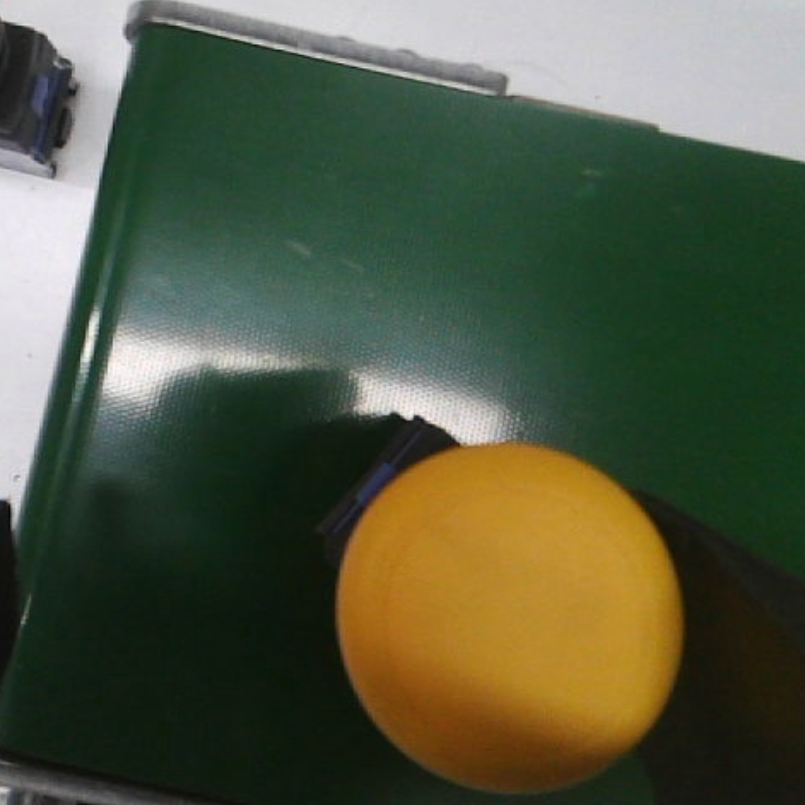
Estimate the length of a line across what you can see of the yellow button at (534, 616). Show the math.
Physical size ≈ 3.8 cm
Opposite edges: (339, 632), (678, 605)
Size in pixels = sqrt((678 - 339)^2 + (632 - 605)^2) = 340 px
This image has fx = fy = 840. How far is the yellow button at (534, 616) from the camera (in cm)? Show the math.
Depth = focal length * physical size / size in pixels = 840 * 3.8 / 340 = 9.4 cm
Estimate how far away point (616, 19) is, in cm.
24.7
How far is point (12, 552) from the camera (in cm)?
10.7
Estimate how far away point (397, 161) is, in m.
0.172
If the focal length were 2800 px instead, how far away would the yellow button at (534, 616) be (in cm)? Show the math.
Depth = focal length * physical size / size in pixels = 2800 * 3.8 / 340 = 31.3 cm
